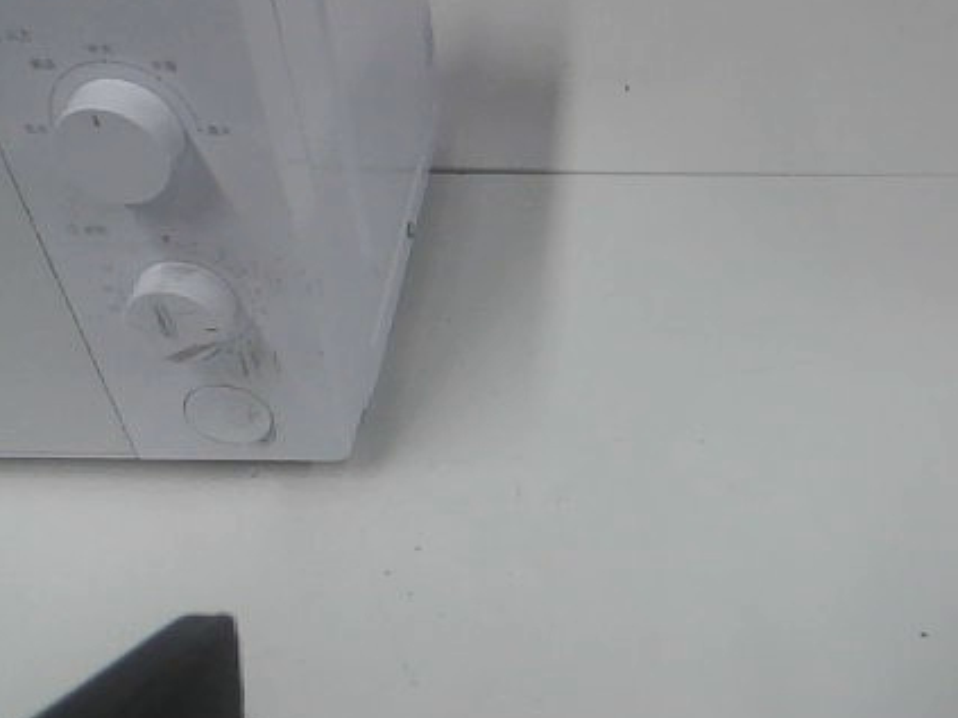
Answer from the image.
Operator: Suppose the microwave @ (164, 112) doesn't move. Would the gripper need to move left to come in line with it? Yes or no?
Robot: yes
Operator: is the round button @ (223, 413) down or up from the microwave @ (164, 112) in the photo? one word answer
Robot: down
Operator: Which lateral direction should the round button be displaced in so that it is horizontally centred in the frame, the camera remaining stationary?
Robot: right
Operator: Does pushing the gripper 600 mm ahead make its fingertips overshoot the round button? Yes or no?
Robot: yes
